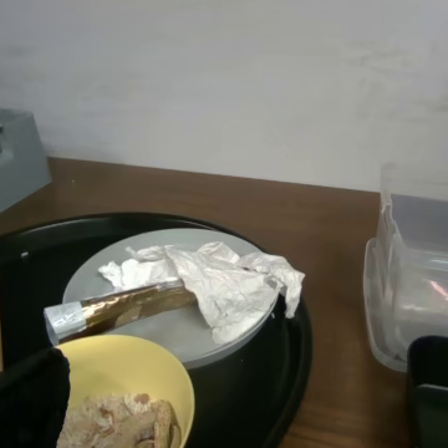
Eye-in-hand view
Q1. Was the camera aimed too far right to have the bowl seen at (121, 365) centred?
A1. Yes.

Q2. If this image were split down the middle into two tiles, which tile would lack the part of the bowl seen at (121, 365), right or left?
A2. Right.

